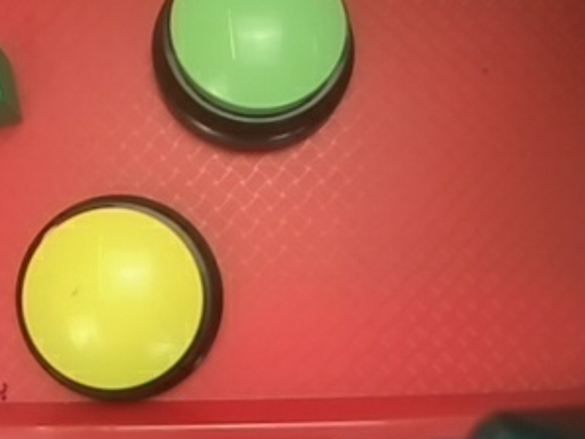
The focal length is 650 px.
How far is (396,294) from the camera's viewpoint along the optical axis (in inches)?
11.40

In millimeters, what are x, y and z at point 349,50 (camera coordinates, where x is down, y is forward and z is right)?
(-69, 275, 23)

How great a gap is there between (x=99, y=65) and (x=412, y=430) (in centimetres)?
20.7

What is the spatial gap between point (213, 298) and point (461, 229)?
0.118 metres

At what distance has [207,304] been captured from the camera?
0.246 metres

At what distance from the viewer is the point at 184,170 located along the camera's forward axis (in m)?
0.285

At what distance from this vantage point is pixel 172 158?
0.937 ft

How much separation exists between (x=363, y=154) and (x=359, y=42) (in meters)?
0.052

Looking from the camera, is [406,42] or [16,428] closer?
[16,428]

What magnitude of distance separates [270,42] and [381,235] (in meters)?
0.095

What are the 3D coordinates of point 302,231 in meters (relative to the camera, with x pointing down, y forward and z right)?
(0.005, 0.288, 0.005)

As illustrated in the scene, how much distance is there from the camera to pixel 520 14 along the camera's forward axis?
318 millimetres

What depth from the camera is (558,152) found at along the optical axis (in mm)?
310

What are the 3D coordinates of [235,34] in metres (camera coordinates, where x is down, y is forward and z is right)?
(-0.072, 0.258, -0.022)

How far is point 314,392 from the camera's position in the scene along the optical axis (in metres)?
0.278

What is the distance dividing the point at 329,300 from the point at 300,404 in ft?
0.153

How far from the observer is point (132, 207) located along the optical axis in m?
0.253

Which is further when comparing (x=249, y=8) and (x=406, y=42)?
(x=406, y=42)

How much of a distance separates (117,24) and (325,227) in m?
0.130

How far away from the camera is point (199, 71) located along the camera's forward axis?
255 millimetres

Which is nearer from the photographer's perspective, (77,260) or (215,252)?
(77,260)
